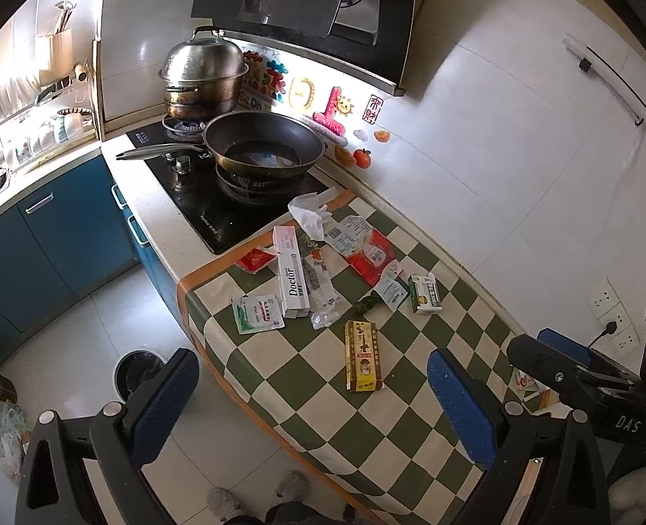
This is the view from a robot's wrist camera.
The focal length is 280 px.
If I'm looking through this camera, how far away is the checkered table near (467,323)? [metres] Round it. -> 0.62m
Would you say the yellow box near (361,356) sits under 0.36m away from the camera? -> no
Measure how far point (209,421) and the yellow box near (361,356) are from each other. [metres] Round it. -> 0.88m
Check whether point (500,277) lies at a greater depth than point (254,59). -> no
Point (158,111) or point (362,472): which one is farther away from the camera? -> point (158,111)
